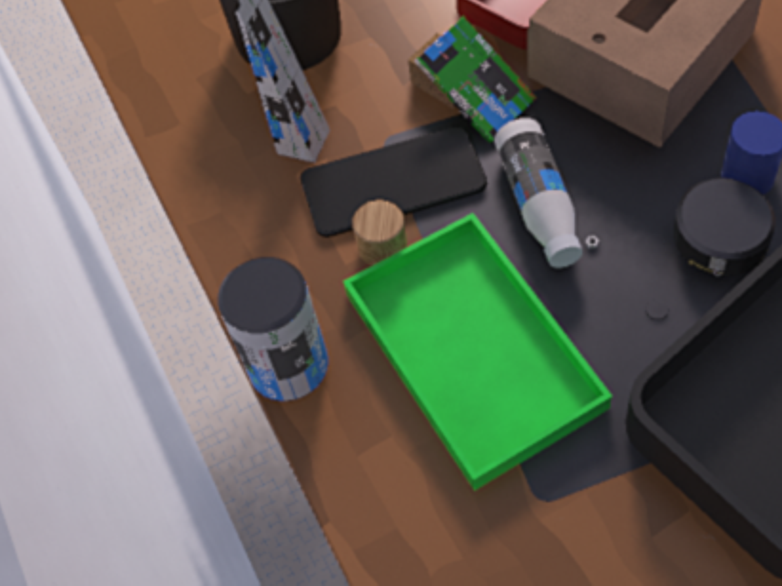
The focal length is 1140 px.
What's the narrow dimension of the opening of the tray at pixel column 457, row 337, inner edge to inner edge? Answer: 12.0cm.
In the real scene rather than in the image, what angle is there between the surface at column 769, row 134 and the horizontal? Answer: 0 degrees.
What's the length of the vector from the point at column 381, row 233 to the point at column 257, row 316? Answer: 16.8cm.
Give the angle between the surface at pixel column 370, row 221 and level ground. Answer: 0 degrees.
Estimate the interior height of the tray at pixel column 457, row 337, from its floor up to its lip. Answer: 1.8cm.
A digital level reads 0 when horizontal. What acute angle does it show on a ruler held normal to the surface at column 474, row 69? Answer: 58 degrees.
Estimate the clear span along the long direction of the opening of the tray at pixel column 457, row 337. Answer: 20.1cm.
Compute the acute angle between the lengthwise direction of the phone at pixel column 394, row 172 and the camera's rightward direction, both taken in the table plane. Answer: 17 degrees.
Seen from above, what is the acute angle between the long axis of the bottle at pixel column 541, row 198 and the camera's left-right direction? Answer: 76 degrees.
